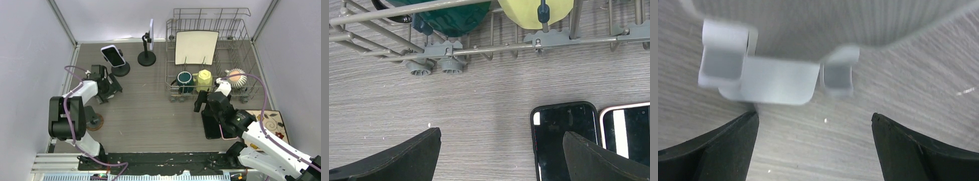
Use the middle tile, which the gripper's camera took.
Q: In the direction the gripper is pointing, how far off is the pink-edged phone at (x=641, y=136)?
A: The pink-edged phone at (x=641, y=136): 4.4 centimeters.
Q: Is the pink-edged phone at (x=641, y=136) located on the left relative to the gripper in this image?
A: no
